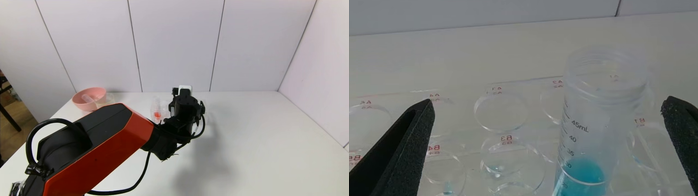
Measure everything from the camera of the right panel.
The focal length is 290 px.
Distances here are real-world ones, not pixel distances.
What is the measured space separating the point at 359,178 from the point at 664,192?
21.2cm

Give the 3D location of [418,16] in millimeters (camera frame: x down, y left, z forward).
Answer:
(-90, 117, 328)

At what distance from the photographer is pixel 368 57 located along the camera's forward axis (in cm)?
30.8

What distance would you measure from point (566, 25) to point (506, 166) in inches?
8.27

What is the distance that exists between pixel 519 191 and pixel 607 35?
0.230 m

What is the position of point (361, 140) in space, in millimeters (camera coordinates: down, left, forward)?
(35, 133, 237)

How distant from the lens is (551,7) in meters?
0.353

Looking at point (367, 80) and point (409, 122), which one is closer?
point (409, 122)

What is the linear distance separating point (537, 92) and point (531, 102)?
0.045 feet

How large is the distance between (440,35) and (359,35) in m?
0.090

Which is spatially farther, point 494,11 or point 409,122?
point 494,11

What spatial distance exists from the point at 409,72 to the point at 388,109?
49 millimetres

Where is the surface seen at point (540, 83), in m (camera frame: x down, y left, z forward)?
(-0.014, -0.017, 0.290)

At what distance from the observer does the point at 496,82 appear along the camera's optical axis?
0.946ft

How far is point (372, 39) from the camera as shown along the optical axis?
1.076 ft

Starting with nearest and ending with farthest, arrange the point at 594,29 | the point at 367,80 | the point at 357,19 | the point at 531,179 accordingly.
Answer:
1. the point at 531,179
2. the point at 367,80
3. the point at 357,19
4. the point at 594,29

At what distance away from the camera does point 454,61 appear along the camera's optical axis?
1.009ft

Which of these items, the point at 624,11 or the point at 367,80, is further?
the point at 624,11

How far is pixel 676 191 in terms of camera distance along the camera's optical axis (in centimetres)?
21.7

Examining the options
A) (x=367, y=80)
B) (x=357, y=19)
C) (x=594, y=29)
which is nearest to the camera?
(x=367, y=80)

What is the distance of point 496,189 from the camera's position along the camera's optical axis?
0.208 metres

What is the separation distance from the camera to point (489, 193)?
205mm

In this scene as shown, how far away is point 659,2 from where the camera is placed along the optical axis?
0.378 meters
